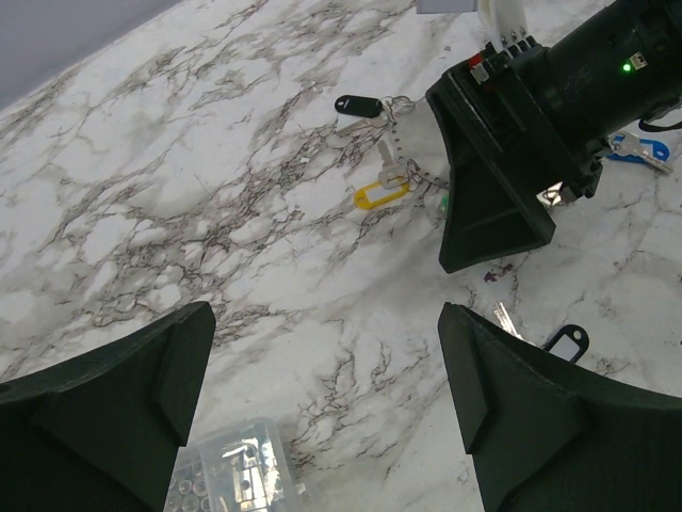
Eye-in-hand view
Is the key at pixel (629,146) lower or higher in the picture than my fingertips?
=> higher
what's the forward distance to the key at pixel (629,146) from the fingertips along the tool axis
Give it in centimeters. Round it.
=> 21 cm
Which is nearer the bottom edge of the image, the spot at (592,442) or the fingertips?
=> the spot at (592,442)
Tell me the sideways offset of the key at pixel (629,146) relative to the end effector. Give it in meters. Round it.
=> 0.24 m to the right
